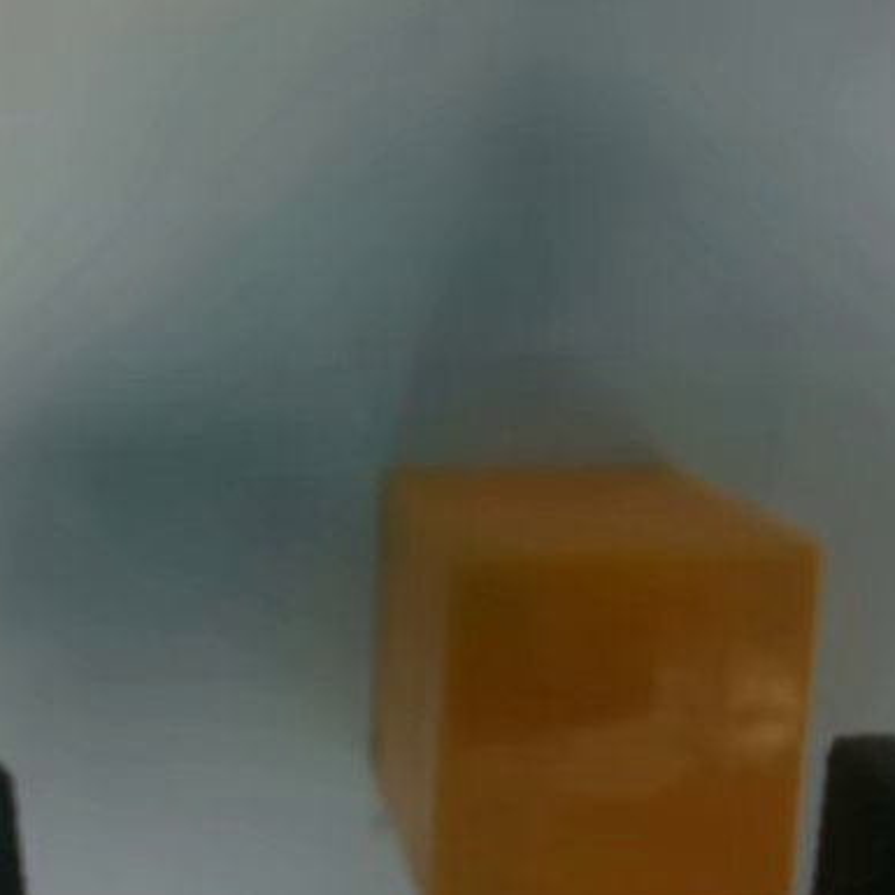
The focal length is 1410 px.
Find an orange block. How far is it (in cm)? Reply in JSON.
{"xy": [596, 635], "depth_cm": 14.3}
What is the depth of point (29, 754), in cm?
17.6
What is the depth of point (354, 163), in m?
0.171
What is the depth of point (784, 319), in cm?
18.4
